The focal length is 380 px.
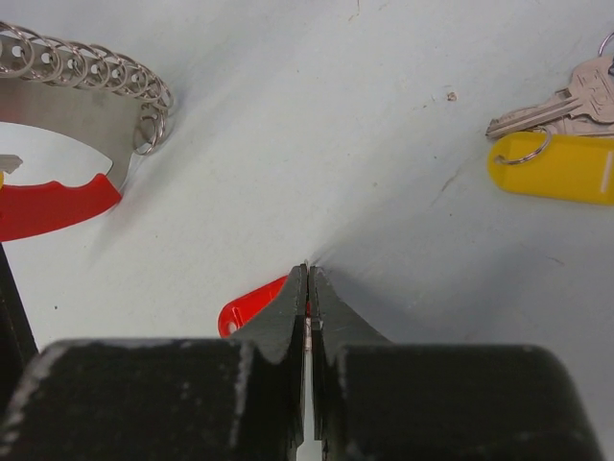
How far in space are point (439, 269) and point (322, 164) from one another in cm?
6.8

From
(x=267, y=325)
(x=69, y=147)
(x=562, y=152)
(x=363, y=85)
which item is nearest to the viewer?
(x=267, y=325)

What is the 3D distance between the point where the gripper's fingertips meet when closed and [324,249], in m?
0.017

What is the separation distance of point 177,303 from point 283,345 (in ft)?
0.408

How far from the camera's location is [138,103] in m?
0.180

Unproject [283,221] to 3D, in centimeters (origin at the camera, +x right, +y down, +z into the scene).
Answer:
(-1.3, -0.5, 17.1)

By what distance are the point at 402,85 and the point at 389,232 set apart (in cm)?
6.5

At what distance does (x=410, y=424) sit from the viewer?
3.0cm

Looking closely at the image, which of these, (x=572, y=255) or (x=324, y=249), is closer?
(x=572, y=255)

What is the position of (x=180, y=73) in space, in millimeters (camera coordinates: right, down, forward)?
(-76, -93, 216)

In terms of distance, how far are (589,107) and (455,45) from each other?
0.057 meters

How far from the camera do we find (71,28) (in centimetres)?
26.7

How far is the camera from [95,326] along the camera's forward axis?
20.2 centimetres

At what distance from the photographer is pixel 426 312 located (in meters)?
0.141

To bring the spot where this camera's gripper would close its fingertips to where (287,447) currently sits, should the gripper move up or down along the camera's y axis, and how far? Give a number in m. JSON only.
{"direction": "down", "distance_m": 0.025}

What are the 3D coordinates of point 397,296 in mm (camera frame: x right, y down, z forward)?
(34, 25, 146)

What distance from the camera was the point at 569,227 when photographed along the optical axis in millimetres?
129

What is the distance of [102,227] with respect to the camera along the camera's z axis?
0.215 metres

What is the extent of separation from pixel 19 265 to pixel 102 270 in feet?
0.251

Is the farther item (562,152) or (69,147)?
(69,147)

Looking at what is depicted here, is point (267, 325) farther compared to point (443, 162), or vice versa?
point (443, 162)

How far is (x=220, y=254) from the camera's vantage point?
0.181m

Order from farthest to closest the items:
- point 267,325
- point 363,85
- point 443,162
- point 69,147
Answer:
1. point 69,147
2. point 363,85
3. point 443,162
4. point 267,325

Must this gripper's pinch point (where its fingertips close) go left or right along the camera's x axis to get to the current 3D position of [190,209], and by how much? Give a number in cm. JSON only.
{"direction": "left", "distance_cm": 6.1}

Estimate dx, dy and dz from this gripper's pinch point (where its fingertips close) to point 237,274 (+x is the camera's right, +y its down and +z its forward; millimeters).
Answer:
(-33, 2, 25)

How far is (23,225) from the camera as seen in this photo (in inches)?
6.58

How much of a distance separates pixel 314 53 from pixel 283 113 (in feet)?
0.110
